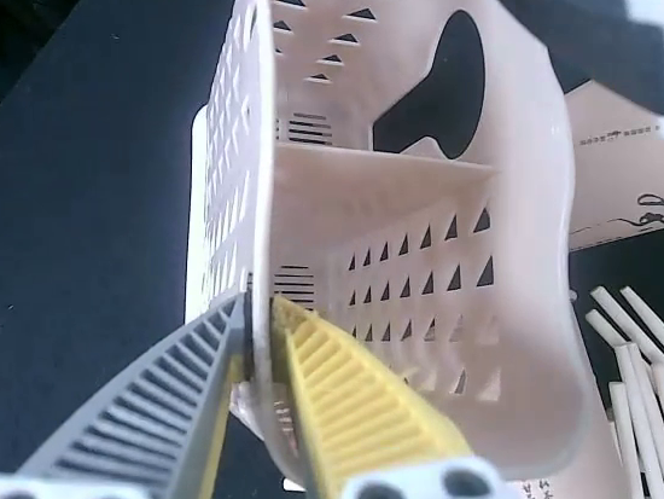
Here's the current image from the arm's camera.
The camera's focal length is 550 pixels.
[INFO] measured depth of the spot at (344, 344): 4.5 inches
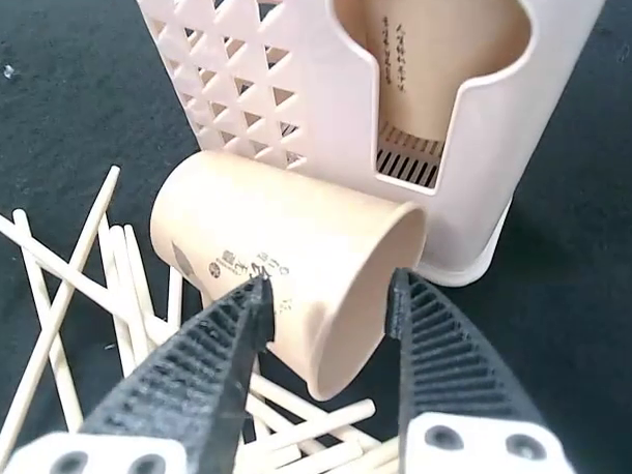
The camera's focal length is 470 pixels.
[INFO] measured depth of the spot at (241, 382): 4.2 inches
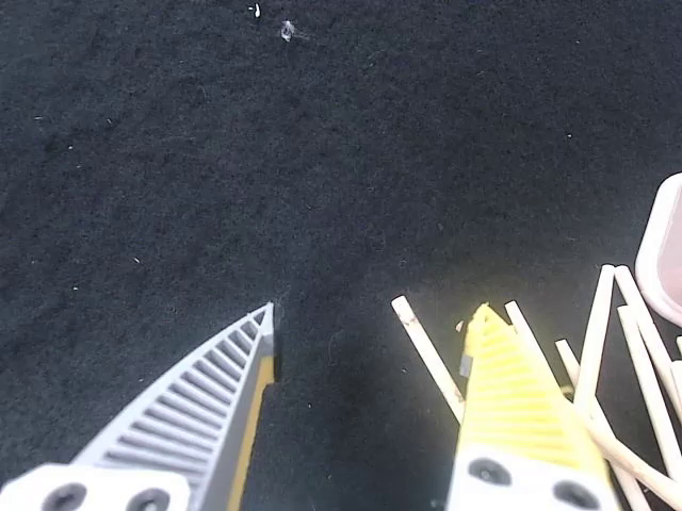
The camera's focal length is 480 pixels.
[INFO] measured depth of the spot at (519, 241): 7.7 inches
